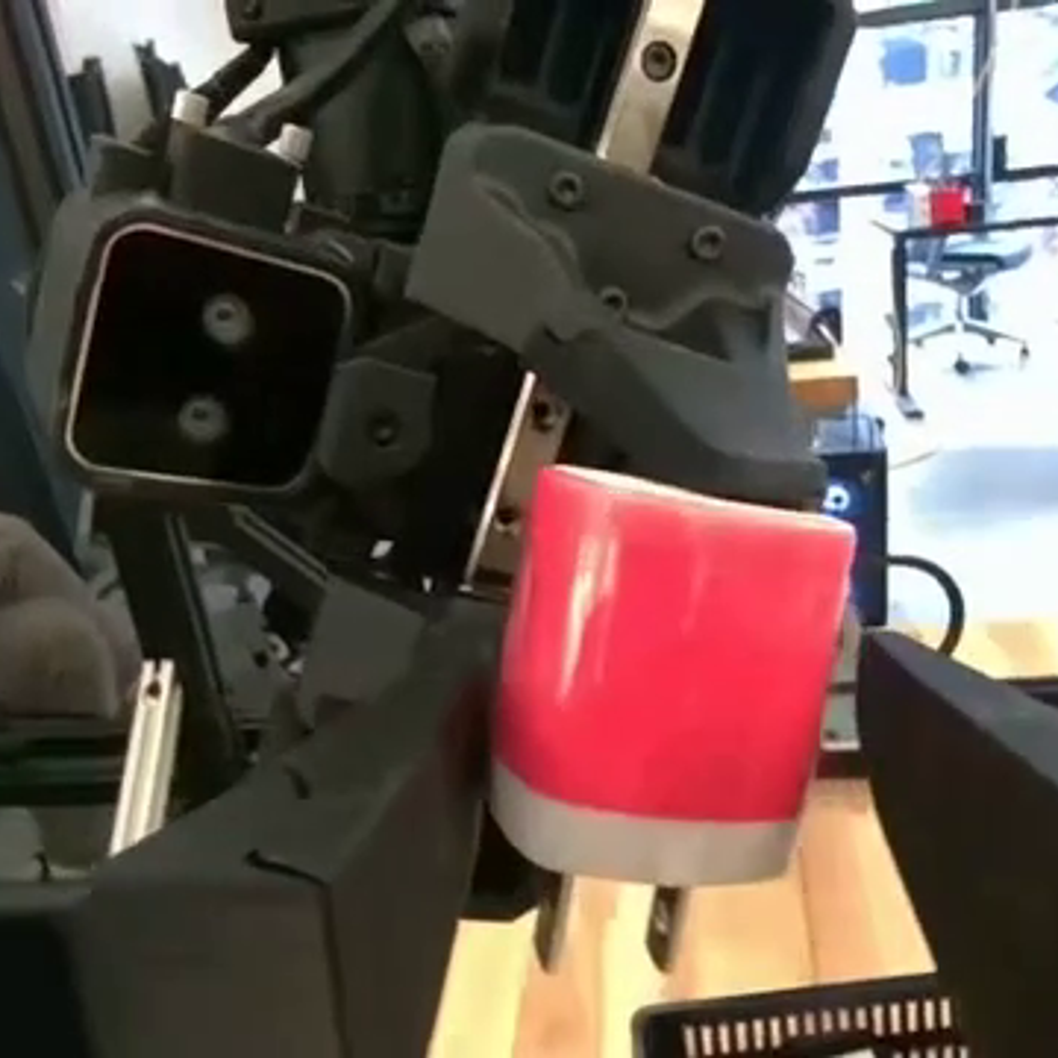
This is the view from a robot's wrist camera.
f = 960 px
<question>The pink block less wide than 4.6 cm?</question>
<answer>yes</answer>
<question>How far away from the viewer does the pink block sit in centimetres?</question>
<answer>8.2</answer>
